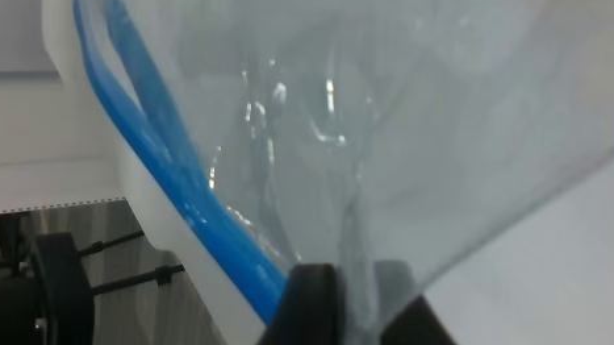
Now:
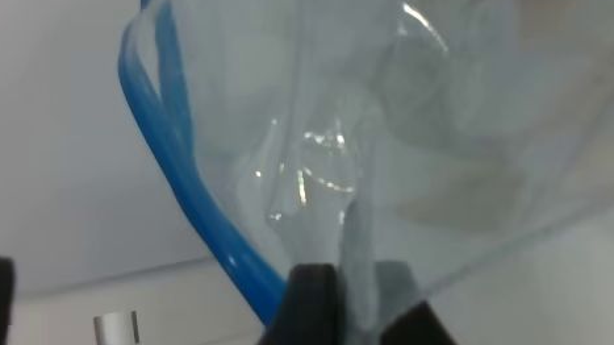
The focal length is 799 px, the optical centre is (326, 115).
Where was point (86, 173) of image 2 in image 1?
out of view
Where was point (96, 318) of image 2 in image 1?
out of view
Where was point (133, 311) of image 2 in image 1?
out of view
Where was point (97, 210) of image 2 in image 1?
out of view
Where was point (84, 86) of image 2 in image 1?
out of view
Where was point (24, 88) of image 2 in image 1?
out of view
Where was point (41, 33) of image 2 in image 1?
out of view
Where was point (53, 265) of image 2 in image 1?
out of view
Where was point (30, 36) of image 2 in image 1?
out of view
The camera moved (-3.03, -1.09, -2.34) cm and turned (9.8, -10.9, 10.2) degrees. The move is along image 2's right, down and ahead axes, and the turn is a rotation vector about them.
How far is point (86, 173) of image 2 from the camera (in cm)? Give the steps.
In image 1: out of view, so can't triangulate
Estimated depth ≈ 86.3 cm
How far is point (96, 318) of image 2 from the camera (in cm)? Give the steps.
In image 1: out of view, so can't triangulate
Estimated depth ≈ 137.5 cm
